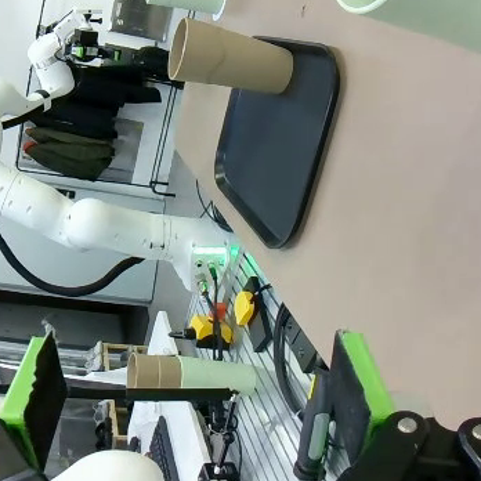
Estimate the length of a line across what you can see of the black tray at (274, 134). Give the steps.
Real size: about 26.5 cm
Opposite edges: (249, 225), (299, 42)
Size in the image = sqrt((299 - 249)^2 + (225 - 42)^2) = 190 px
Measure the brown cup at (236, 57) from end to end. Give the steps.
Real size: about 16.8 cm
Opposite edges: (172, 47), (292, 67)
Size in the image = sqrt((292 - 172)^2 + (67 - 47)^2) = 122 px
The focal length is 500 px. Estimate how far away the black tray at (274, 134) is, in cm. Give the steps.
Depth = focal length * real size / size in the image = 500 * 26.5 / 190 = 69.7 cm
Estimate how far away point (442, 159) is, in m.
0.377
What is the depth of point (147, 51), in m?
4.138
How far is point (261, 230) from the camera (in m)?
0.679
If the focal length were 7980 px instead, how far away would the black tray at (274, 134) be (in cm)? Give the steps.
Depth = focal length * real size / size in the image = 7980 * 26.5 / 190 = 1113.0 cm
